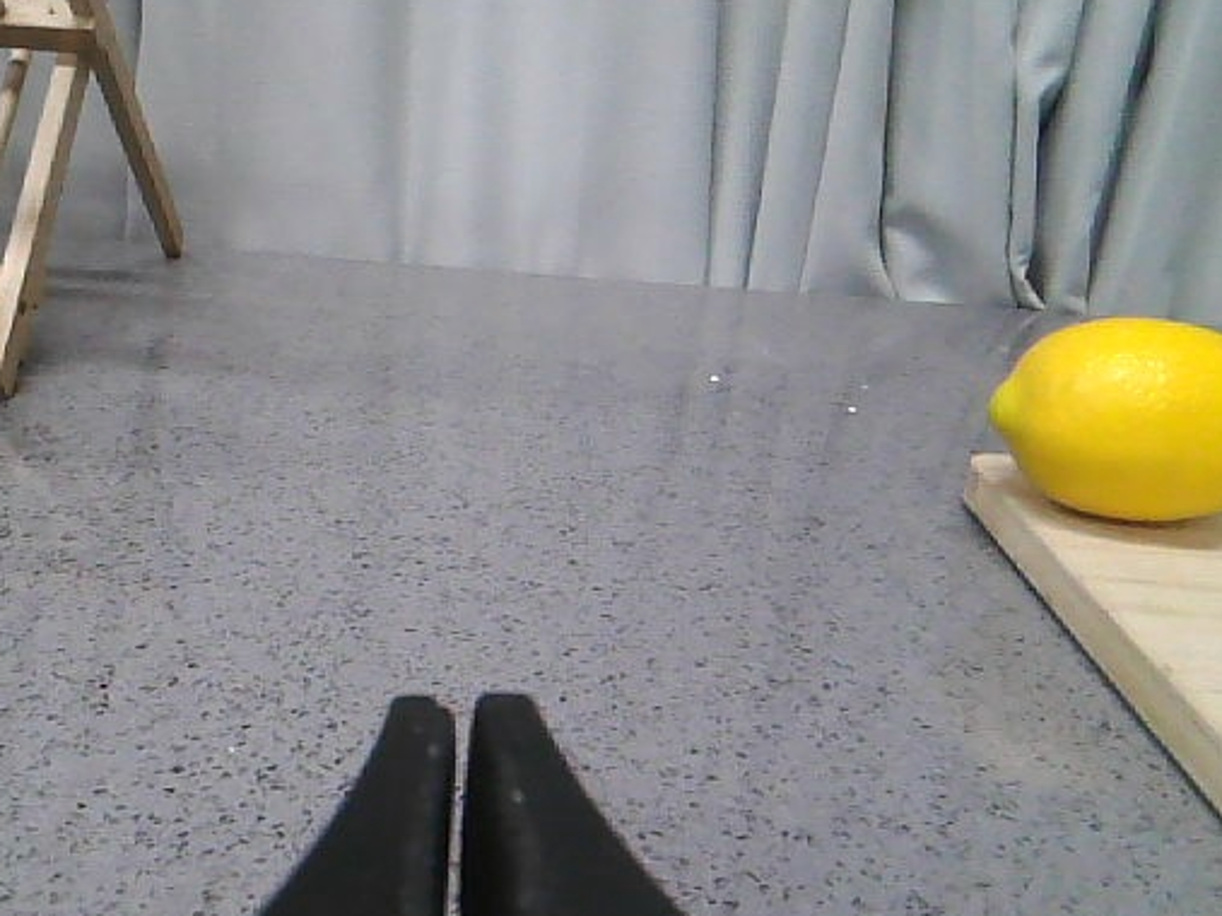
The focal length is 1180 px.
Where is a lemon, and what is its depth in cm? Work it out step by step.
Location: (1114, 415)
Opposite edges: (1111, 319), (1111, 517)
Size in the image = 517 - 319 = 198 px
Actual size ≈ 6.2 cm
Distance from the camera = focal length · actual size / size in the image = 1180 · 6.2 / 198 = 36.9 cm
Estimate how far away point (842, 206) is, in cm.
73.0
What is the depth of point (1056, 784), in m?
0.277
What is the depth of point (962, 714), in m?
0.302
